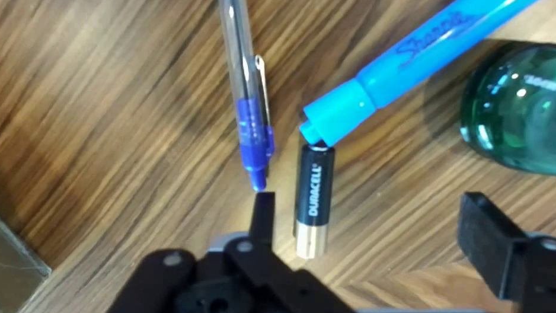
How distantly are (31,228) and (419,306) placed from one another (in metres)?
0.19

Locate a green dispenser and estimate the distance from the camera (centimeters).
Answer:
(529, 109), 16.6 centimeters

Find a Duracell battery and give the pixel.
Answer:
[314,195]

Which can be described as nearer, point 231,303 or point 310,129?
point 231,303

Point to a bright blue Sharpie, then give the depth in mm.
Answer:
(435, 50), 160 mm

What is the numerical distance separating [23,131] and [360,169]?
0.467 ft

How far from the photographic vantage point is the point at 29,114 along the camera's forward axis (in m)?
0.18

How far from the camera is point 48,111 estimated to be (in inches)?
7.03

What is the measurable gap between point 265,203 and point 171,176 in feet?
0.19

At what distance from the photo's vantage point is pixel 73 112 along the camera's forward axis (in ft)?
0.59

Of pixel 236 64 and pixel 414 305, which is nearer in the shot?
pixel 236 64

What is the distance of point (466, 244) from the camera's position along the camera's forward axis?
0.516ft

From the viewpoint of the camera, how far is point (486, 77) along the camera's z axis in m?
0.17

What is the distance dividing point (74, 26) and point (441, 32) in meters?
0.14

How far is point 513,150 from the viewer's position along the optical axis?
0.17 meters

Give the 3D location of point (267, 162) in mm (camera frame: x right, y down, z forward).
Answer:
(-5, 3, 186)

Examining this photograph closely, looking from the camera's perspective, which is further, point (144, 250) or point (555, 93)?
point (144, 250)

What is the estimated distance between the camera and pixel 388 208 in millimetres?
202

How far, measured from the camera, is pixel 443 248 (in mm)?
210

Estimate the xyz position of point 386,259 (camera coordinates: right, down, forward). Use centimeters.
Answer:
(5.3, 5.0, 21.0)
